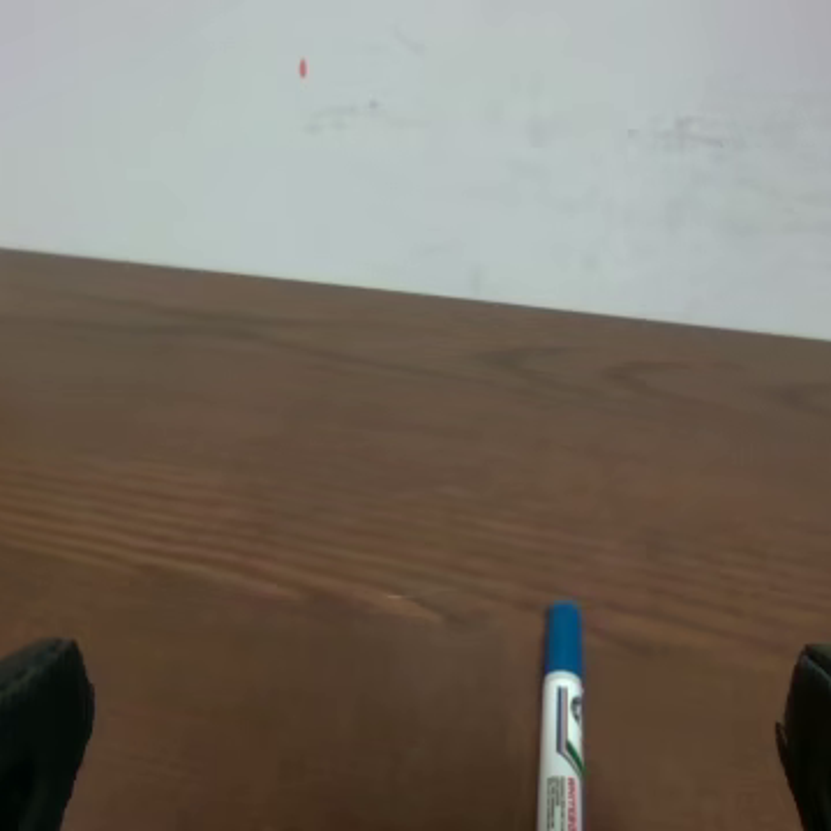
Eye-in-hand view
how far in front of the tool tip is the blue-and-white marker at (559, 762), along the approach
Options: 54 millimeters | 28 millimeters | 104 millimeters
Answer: 104 millimeters
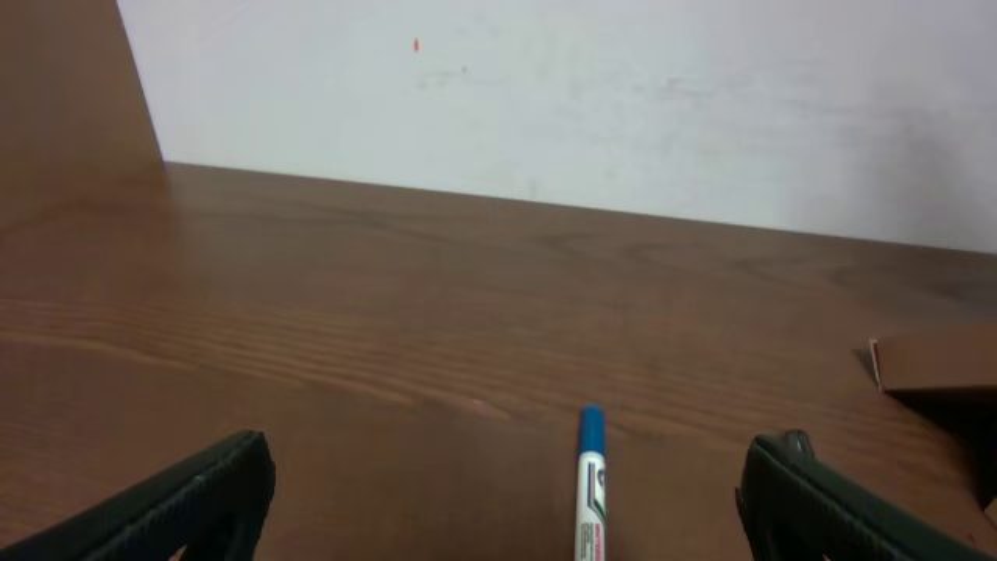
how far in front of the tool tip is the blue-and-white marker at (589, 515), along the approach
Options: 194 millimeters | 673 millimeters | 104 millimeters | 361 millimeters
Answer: 104 millimeters
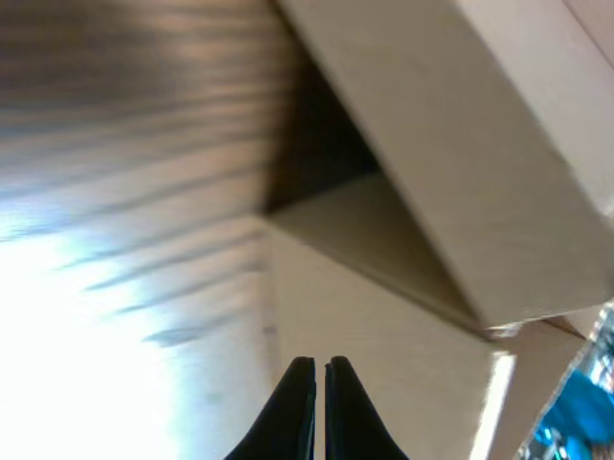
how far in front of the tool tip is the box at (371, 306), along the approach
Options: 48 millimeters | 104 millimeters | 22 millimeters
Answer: 48 millimeters
